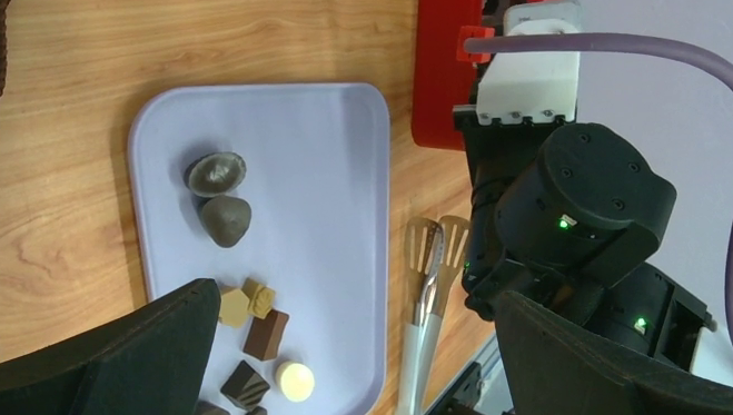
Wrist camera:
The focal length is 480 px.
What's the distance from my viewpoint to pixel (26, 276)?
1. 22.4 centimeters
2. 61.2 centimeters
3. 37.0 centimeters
1. 22.4 centimeters
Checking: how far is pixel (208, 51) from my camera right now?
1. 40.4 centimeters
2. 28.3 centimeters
2. 28.3 centimeters
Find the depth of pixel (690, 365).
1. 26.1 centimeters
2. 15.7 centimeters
1. 26.1 centimeters
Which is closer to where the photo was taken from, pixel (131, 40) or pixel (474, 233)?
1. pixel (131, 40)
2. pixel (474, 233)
1. pixel (131, 40)
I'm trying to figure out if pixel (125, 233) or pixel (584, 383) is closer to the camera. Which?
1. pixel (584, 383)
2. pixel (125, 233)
1. pixel (584, 383)
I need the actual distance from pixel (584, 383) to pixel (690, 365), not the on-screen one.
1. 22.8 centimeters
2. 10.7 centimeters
1. 22.8 centimeters
